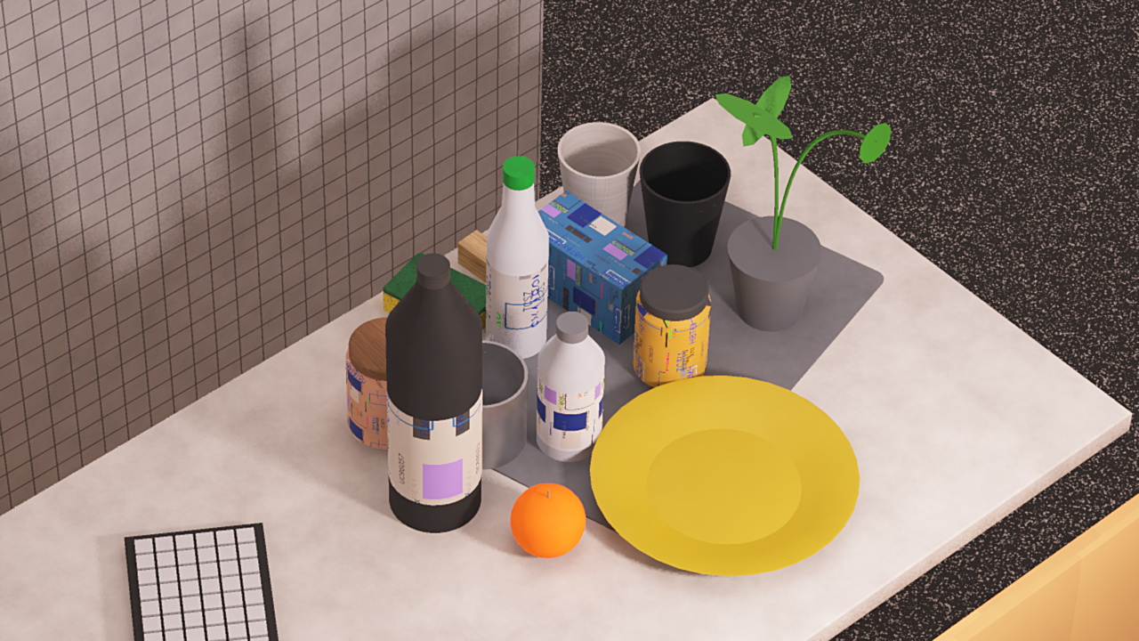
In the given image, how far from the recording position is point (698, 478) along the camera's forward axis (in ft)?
11.209

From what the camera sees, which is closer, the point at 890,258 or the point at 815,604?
the point at 815,604

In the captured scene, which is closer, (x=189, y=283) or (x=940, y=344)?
(x=940, y=344)

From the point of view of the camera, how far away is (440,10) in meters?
3.885

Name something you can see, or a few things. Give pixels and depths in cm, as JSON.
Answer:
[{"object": "plate", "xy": [724, 475], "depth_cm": 342.0}, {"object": "bottle", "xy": [517, 264], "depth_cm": 343.5}]

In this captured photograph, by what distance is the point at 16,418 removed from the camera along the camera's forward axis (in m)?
3.781

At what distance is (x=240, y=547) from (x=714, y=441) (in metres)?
0.471

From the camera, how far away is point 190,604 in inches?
129.12

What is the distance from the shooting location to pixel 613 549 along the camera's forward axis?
11.022 feet

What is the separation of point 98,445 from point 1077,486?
51.65 inches

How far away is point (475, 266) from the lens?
11.819ft

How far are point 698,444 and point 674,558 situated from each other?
0.527 feet

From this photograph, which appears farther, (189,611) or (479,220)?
(479,220)

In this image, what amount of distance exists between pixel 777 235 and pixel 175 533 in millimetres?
659

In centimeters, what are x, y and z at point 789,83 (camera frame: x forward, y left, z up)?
(347.0, -21.4, 23.0)

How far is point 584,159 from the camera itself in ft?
11.965

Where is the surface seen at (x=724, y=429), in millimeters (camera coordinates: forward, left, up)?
(3462, -150, -106)

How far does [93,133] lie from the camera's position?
11.835ft
